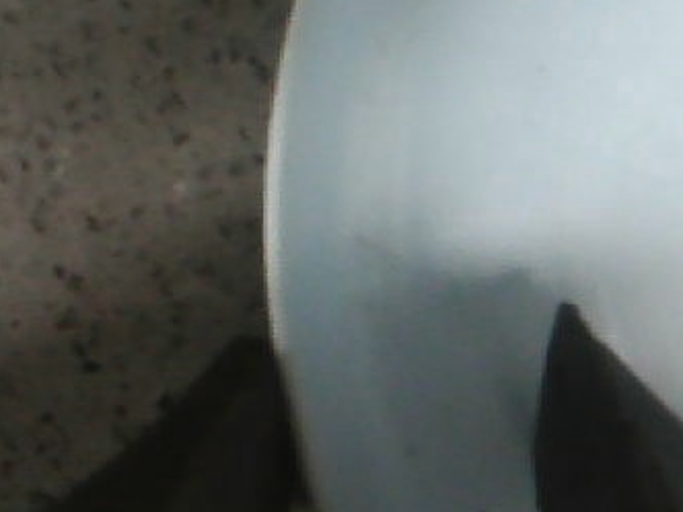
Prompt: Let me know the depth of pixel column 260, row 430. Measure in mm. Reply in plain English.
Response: The estimated depth of pixel column 260, row 430 from the camera is 113 mm.

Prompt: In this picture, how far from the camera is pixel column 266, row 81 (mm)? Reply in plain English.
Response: Judging by eye, pixel column 266, row 81 is 128 mm from the camera.

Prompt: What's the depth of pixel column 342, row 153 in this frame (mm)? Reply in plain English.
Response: Pixel column 342, row 153 has a depth from the camera of 122 mm.

